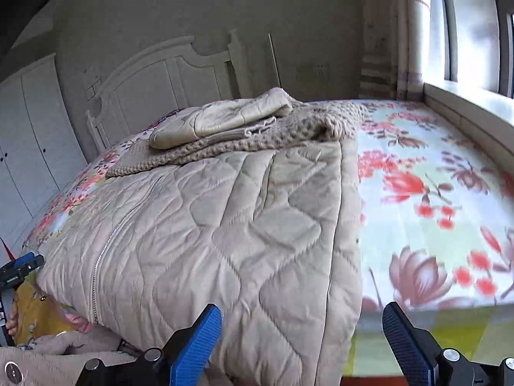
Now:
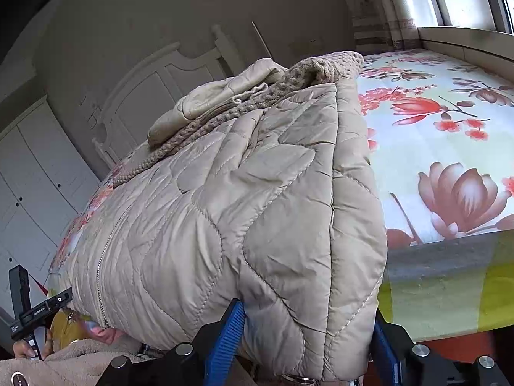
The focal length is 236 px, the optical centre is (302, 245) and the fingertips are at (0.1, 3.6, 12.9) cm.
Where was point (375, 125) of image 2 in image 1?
[366, 197]
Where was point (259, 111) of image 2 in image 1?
[269, 153]
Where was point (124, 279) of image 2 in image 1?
[132, 290]
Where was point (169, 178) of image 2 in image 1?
[179, 201]
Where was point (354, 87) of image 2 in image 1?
[355, 151]
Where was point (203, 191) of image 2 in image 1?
[224, 236]
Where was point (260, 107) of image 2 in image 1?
[270, 149]
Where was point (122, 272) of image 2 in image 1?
[130, 283]
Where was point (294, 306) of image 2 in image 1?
[296, 342]
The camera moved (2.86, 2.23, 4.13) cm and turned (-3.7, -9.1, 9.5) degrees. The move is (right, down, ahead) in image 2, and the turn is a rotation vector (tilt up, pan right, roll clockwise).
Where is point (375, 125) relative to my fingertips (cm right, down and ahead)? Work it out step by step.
In image 1: (366, 197)
Lens distortion: too large to triangulate
Estimated depth ≈ 16.1 cm
Right of the camera ≈ 5.7 cm
Down from the camera ≈ -9.3 cm
From the fingertips = (right, down, depth) − fingertips = (5.7, -9.3, 16.1) − (0.1, 3.6, 12.9) = (5.6, -12.9, 3.2) cm
Is that point where the fingertips would close? no
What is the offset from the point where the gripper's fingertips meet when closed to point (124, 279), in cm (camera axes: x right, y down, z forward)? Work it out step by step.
In image 1: (132, 290)
Lens distortion: too large to triangulate
Estimated depth ≈ 14.4 cm
Right of the camera ≈ -14.0 cm
Down from the camera ≈ 2.6 cm
From the fingertips = (right, down, depth) − fingertips = (-14.0, 2.6, 14.4) − (0.1, 3.6, 12.9) = (-14.1, -1.0, 1.5) cm
Is that point where the fingertips would close? no
